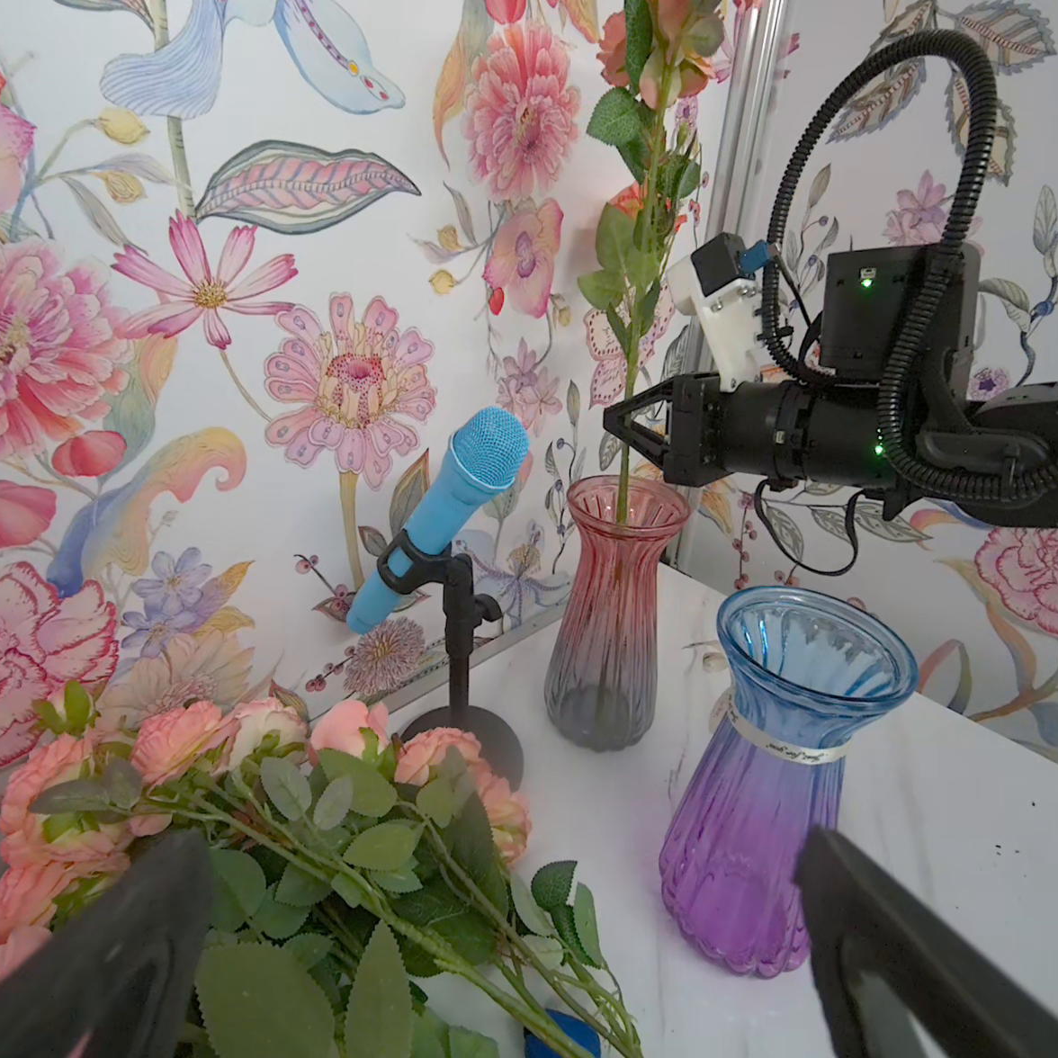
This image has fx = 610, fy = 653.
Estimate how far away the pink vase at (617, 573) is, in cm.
50.1
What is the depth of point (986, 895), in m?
0.446
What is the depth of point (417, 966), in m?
0.355
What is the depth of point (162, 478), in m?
0.406
